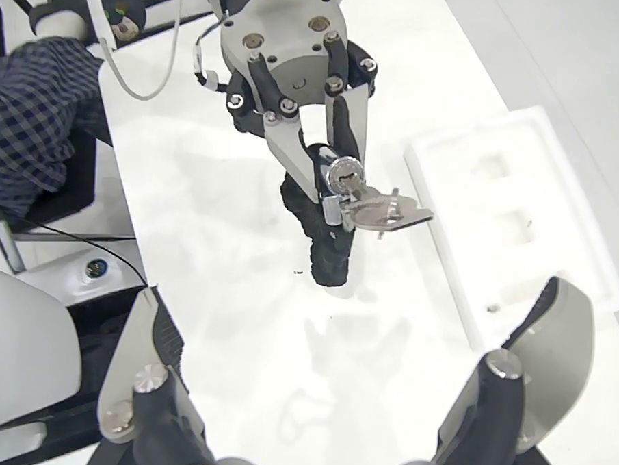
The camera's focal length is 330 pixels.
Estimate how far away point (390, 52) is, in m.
0.52
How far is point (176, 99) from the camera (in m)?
0.52
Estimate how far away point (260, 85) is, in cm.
17.7
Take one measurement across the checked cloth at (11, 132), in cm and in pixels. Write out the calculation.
Physical span ≈ 28.4 cm
Opposite edges: (11, 53), (11, 215)
Span in pixels = 215 − 53 = 162 px
